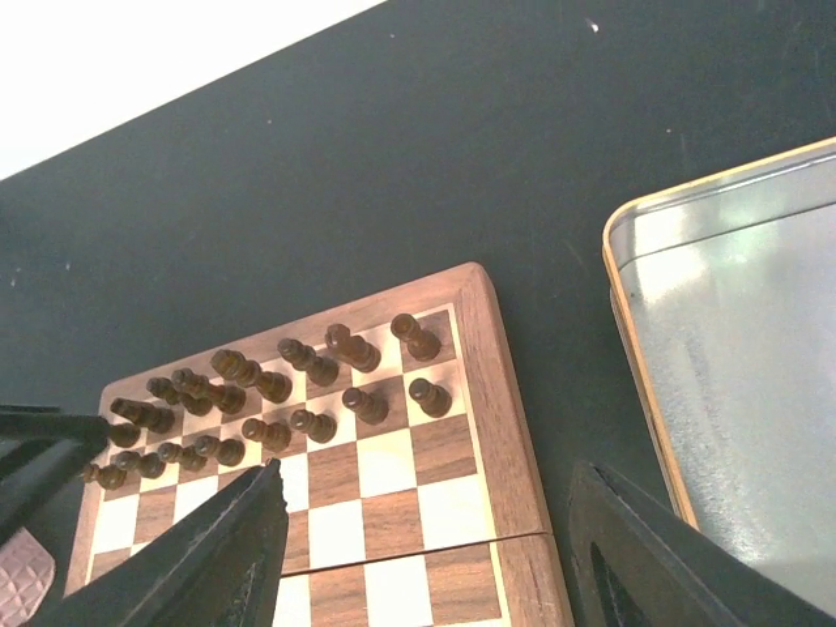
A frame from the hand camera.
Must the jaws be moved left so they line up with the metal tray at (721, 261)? no
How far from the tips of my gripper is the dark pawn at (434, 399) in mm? approx. 152 millimeters
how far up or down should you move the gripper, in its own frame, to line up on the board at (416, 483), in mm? down: 109 millimeters
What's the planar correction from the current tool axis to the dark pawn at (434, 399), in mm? right: 5 millimeters; down: 73 millimeters
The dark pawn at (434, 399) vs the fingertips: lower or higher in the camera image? higher
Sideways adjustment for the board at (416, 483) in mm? left: 3 millimeters
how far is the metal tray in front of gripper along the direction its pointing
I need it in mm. approx. 172 millimeters
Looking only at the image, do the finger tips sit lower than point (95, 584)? no
